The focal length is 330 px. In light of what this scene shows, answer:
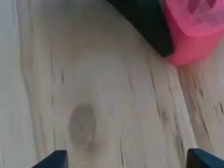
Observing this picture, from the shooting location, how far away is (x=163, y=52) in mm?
206

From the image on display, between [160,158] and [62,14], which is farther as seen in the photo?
[62,14]

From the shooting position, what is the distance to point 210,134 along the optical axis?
0.656ft

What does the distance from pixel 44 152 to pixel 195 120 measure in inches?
3.66

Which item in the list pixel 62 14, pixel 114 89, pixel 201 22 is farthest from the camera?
pixel 62 14

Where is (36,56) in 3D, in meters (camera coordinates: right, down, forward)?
(-0.049, -0.018, 0.214)

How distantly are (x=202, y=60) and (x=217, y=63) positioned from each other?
0.01 meters

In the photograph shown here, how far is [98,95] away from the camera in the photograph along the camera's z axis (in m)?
0.21

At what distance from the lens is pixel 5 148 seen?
189 mm

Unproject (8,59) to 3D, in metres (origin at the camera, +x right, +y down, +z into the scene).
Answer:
(-0.067, -0.016, 0.212)

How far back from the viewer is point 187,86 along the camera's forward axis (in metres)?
0.21

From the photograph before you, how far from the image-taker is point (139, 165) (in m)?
0.19

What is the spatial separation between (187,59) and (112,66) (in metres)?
0.05

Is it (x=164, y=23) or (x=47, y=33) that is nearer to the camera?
(x=164, y=23)

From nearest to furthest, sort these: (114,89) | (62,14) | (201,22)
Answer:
(201,22)
(114,89)
(62,14)

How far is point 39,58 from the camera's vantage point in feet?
0.70

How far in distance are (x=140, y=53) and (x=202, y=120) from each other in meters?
0.06

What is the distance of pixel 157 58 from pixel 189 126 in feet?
0.16

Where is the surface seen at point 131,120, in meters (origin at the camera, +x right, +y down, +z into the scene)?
(0.012, 0.023, 0.200)

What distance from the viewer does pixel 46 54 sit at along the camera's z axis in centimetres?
21.5

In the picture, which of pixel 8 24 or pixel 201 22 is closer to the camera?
pixel 201 22

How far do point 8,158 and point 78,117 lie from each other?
47 mm

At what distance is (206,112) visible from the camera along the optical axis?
205mm
